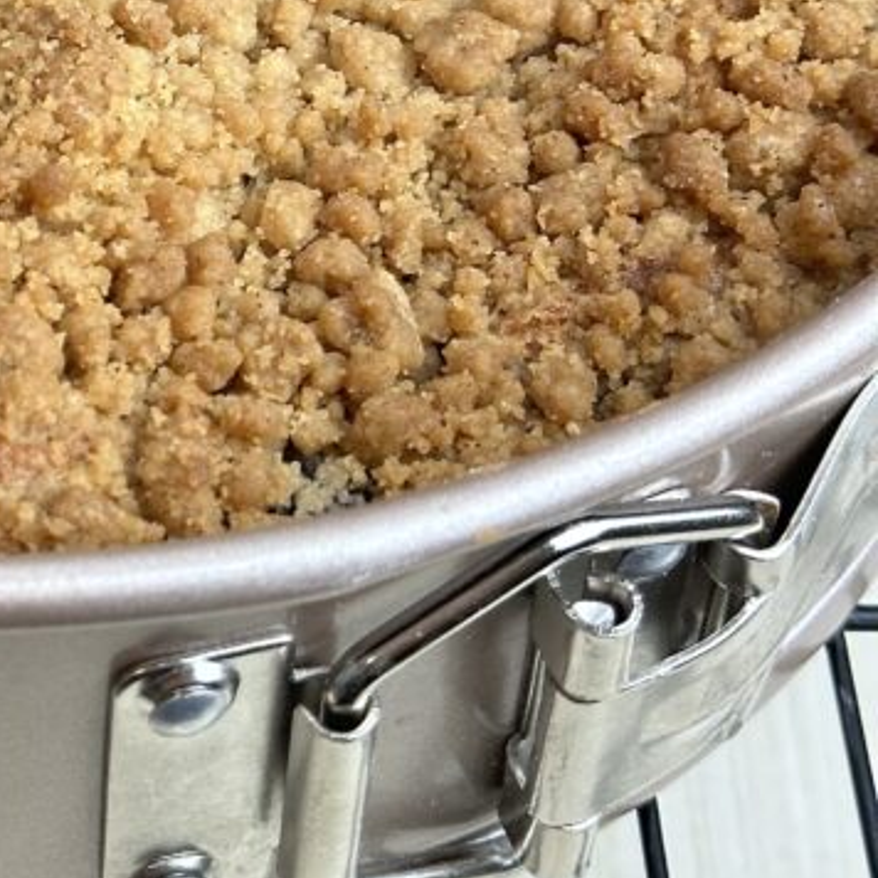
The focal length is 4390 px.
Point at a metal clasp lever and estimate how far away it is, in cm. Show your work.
Position in the image: (427, 627)
Endpoints: (279, 864), (755, 492)
Size in the image = √((755 - 279)² + (864 - 492)²) = 604 px
Physical size ≈ 6.3 cm
Depth = focal length · physical size / size in the image = 4390 · 6.3 / 604 = 45.8 cm
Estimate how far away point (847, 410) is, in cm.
46.4
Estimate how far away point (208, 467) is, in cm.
48.8
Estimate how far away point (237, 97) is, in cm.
52.3
